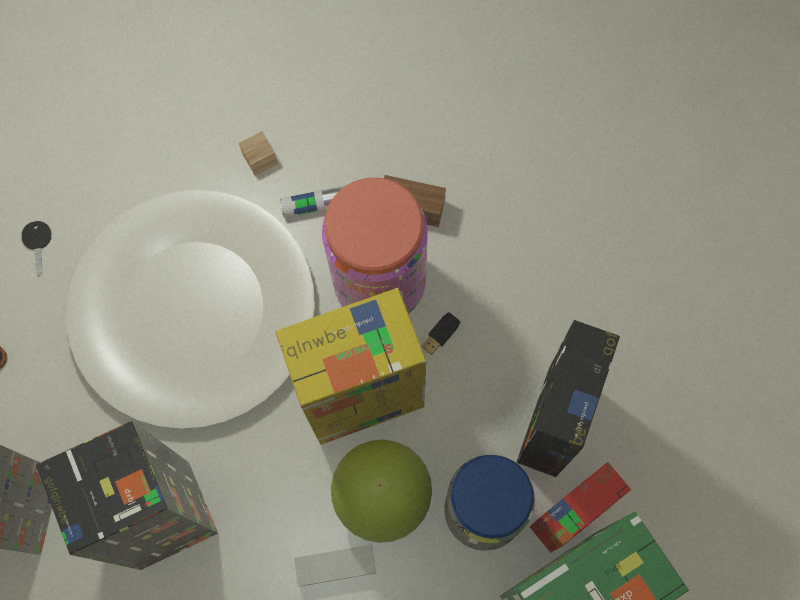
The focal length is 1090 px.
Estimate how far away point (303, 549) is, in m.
0.93
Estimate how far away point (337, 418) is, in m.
0.87
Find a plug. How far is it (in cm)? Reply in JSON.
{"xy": [441, 332], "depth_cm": 97.1}
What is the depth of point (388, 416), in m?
0.94
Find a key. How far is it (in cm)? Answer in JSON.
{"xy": [36, 240], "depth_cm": 100.8}
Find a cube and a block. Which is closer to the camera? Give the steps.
Cube: pixel (258, 153), depth ~ 100.6 cm
Block: pixel (335, 565), depth ~ 91.1 cm
Depths: 91.1 < 100.6
Closer: block
